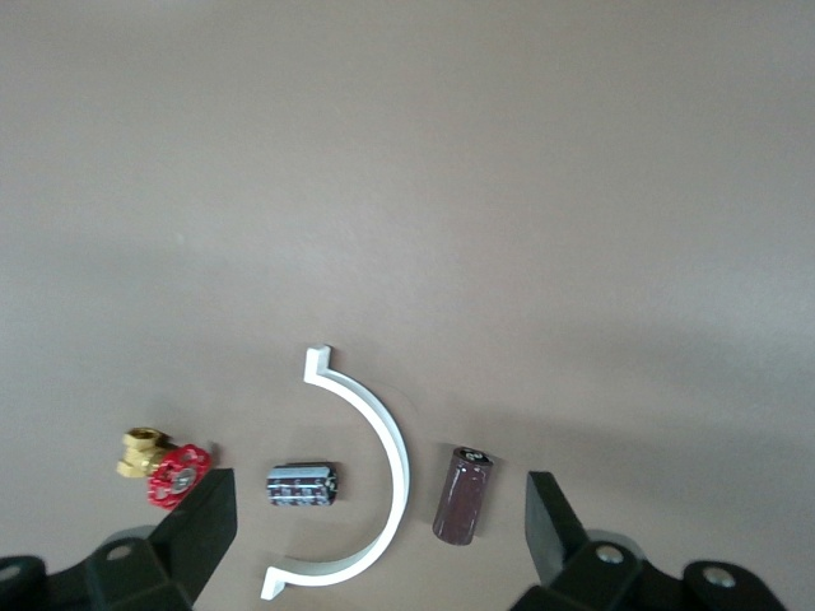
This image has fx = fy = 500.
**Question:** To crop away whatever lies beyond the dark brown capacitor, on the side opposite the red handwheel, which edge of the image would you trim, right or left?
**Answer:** right

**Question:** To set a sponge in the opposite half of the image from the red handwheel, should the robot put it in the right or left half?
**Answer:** right

